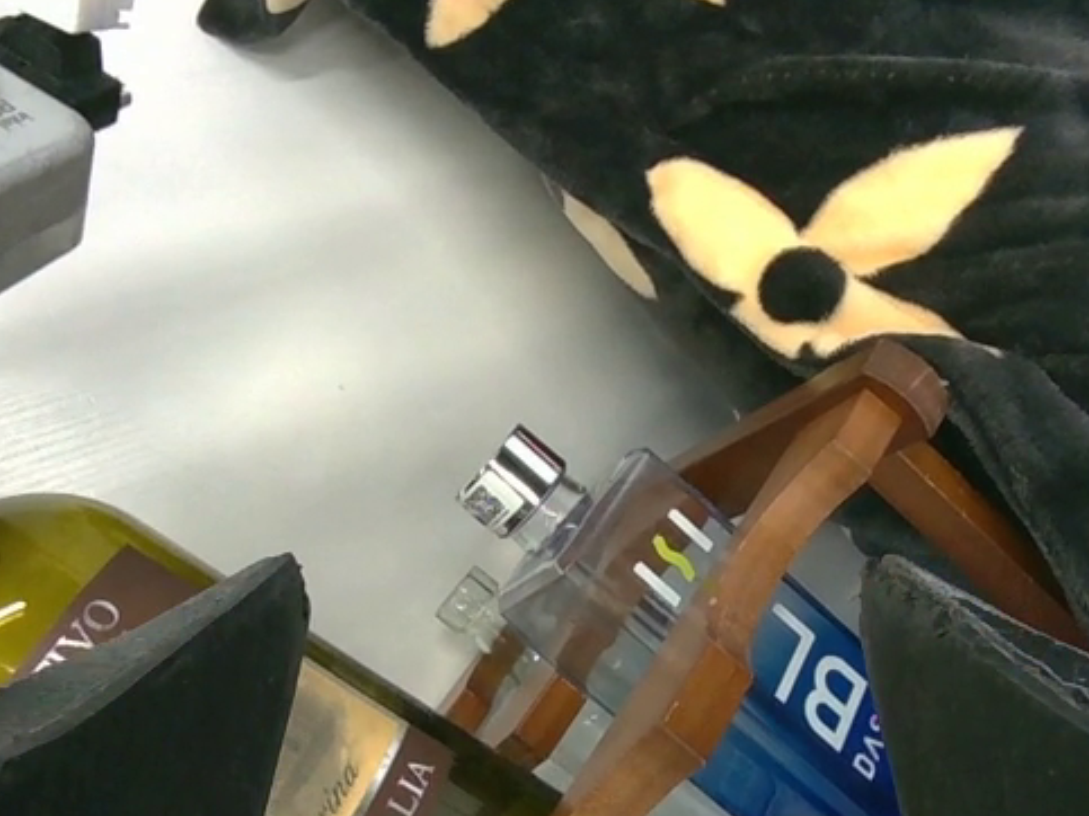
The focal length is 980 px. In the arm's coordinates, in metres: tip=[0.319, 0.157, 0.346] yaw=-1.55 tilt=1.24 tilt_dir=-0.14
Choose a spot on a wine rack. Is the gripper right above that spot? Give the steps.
Wine rack: pixel (837, 438)
Where the gripper would land: (377, 668)
Error right in the picture ≈ 0.113 m
Error up in the picture ≈ 0.064 m
Picture right, in the arm's axes = (cos(yaw), sin(yaw)) = (cos(-1.55), sin(-1.55)) = (0.021, -1.000)
Picture up, in the arm's axes = (-sin(yaw), cos(yaw)) = (1.000, 0.021)
Move = error right * picture right + error up * picture up = 0.113 * (0.021, -1.000) + 0.064 * (1.000, 0.021) = (0.066, -0.112) m
Goal = tip + move = (0.319, 0.157) + (0.066, -0.112) = (0.385, 0.045) m
Length of the move = sqrt(0.066^2 + (-0.112)^2) = 0.130 m
Lined up (within 0.02 m)? 0.130 >= 0.02, so no
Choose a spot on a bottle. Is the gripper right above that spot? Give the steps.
Bottle: pixel (7, 584)
Where the gripper would land: (377, 668)
Error right in the picture ≈ -0.093 m
Error up in the picture ≈ 0.015 m
Picture right, in the arm's axes = (cos(yaw), sin(yaw)) = (cos(-1.55), sin(-1.55)) = (0.021, -1.000)
Picture up, in the arm's axes = (-sin(yaw), cos(yaw)) = (1.000, 0.021)
Move = error right * picture right + error up * picture up = -0.093 * (0.021, -1.000) + 0.015 * (1.000, 0.021) = (0.013, 0.093) m
Goal = tip + move = (0.319, 0.157) + (0.013, 0.093) = (0.332, 0.250) m
Length of the move = sqrt(0.013^2 + 0.093^2) = 0.094 m
Lined up (within 0.02 m)? 0.094 >= 0.02, so no
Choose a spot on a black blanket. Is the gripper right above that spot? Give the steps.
Black blanket: pixel (878, 129)
Where the gripper would land: (377, 668)
Error right in the picture ≈ 0.155 m
Error up in the picture ≈ 0.191 m
Picture right, in the arm's axes = (cos(yaw), sin(yaw)) = (cos(-1.55), sin(-1.55)) = (0.021, -1.000)
Picture up, in the arm's axes = (-sin(yaw), cos(yaw)) = (1.000, 0.021)
Move = error right * picture right + error up * picture up = 0.155 * (0.021, -1.000) + 0.191 * (1.000, 0.021) = (0.194, -0.151) m
Goal = tip + move = (0.319, 0.157) + (0.194, -0.151) = (0.513, 0.006) m
Length of the move = sqrt(0.194^2 + (-0.151)^2) = 0.246 m
Lined up (within 0.02 m)? 0.246 >= 0.02, so no
